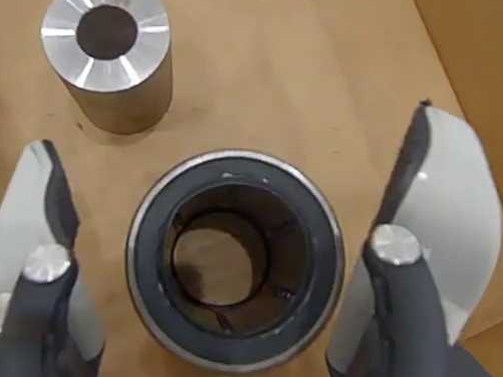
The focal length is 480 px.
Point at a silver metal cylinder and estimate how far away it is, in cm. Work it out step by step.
Location: (114, 87)
Edge pixels: (67, 86), (167, 17)
Apparent size = √((167 - 67)² + (86 - 17)²) = 121 px
Physical size ≈ 3.5 cm
Distance = focal length × physical size / apparent size = 480 × 3.5 / 121 = 13.9 cm
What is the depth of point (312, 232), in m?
0.114
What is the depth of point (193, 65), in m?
0.192
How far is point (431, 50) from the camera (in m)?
0.202
